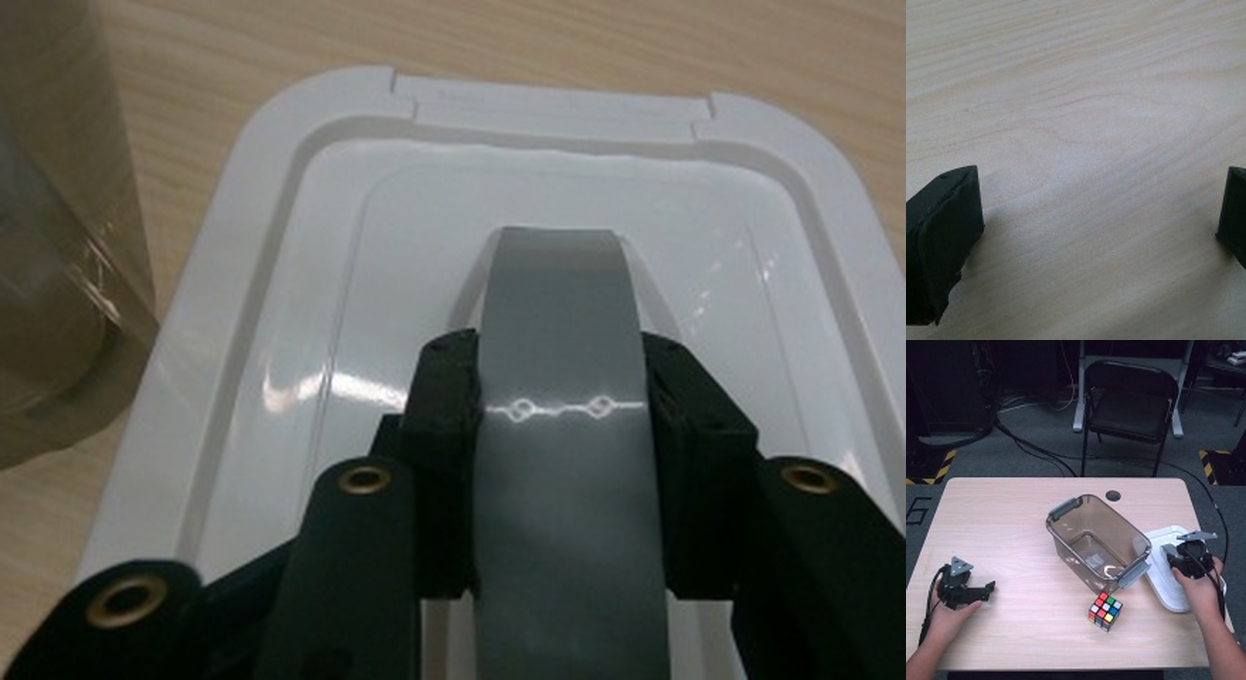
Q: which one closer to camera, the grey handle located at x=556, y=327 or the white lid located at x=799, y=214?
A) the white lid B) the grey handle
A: B
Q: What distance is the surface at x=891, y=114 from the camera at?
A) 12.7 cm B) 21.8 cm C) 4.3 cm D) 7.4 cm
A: B
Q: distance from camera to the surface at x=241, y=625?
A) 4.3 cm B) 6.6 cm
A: B
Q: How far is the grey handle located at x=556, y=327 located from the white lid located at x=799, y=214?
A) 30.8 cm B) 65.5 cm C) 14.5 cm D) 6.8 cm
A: C
